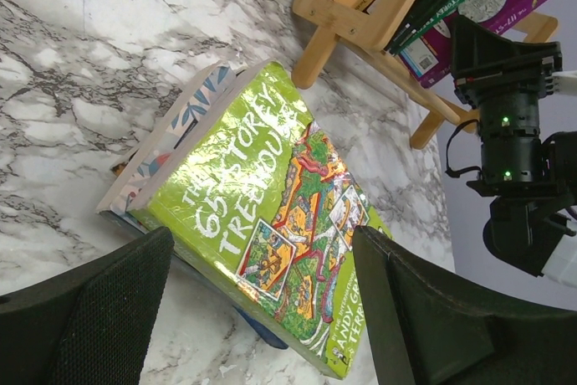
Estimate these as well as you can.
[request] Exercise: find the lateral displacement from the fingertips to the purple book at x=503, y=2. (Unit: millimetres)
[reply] 264 right
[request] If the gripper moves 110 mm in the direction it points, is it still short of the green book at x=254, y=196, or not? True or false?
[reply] false
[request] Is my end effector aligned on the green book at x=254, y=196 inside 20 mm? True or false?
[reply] false
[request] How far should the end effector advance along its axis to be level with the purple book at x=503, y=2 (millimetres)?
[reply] 337
